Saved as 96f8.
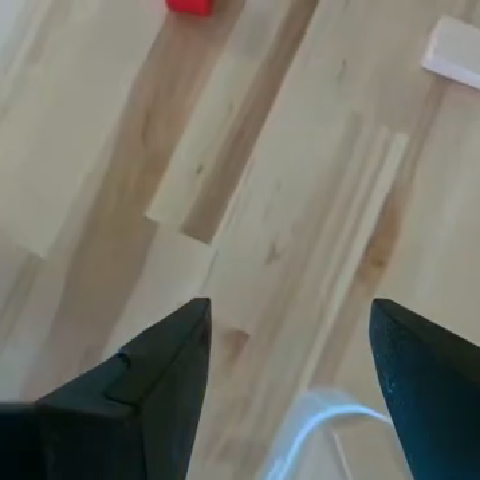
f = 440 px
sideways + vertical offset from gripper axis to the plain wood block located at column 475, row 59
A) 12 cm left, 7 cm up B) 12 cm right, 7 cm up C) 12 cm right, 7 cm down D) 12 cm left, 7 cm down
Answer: B
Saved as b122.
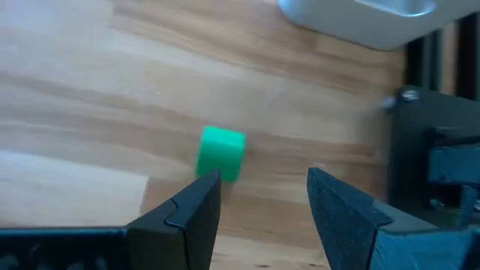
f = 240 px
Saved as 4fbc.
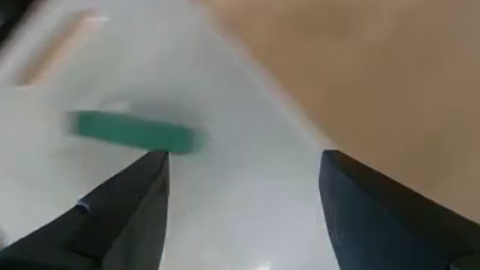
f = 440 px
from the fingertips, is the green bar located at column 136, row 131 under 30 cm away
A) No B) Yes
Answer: B
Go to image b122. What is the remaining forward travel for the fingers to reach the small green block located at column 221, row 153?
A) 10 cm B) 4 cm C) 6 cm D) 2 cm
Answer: C
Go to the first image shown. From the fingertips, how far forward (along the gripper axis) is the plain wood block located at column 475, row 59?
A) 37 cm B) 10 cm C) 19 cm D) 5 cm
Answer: C
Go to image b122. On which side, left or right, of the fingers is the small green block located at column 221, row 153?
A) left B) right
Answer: A
